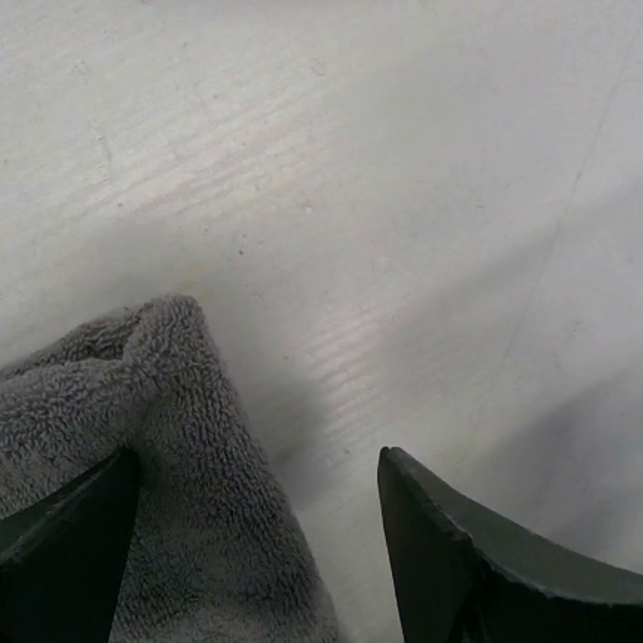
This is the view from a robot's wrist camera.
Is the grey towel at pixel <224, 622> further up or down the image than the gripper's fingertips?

down

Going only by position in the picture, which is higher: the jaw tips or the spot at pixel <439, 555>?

the jaw tips

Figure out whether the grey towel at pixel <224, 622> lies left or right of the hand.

left

